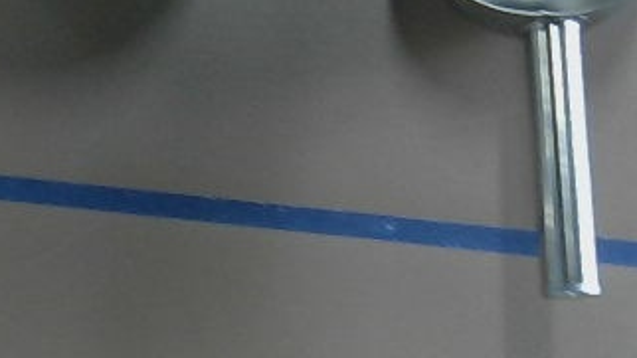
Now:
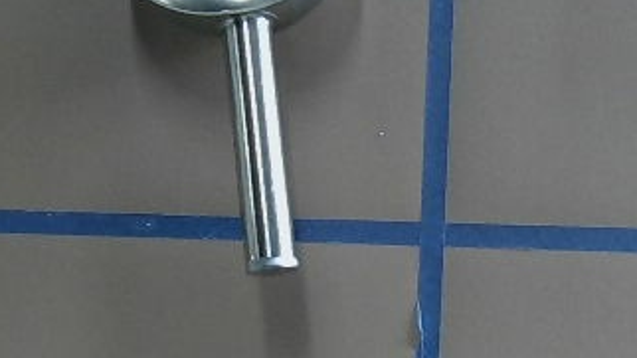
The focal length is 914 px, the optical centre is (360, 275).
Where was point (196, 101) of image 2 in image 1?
[451, 98]
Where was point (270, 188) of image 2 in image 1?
[574, 210]
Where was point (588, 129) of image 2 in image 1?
out of view
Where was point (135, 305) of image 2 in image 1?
[368, 312]
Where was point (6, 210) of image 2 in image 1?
[235, 200]
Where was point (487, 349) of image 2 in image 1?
out of view
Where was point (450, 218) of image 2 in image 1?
out of view
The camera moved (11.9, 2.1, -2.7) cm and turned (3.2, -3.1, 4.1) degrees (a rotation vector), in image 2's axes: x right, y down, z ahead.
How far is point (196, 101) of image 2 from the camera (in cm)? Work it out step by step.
Match in image 1: (451, 98)
Lens distortion: small
Without the rotation = (451, 98) rotated by (-3.2, 3.1, -4.1) degrees = (489, 142)
Disparity in x = 489 - 196 = 293 px
Pixels from centre = 489 - 360 = 129 px
Depth = (focal length * move right - pixels from centre * move ahead) / disparity = (914 * 11.9 - 129 * (-2.7)) / 293 = (10876.6 - (-348.3)) / 293 = 11224.9 / 293 = 38.3 cm
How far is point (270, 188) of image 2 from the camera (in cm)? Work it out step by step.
Match in image 1: (574, 210)
Lens distortion: small
Without the rotation = (574, 210) rotated by (-3.2, 3.1, -4.1) degrees = (623, 243)
Disparity in x = 623 - 270 = 353 px
Pixels from centre = 623 - 360 = 263 px
Depth = (focal length * move right - pixels from centre * move ahead) / disparity = (914 * 11.9 - 263 * (-2.7)) / 353 = (10876.6 - (-710.1)) / 353 = 11586.7 / 353 = 32.8 cm
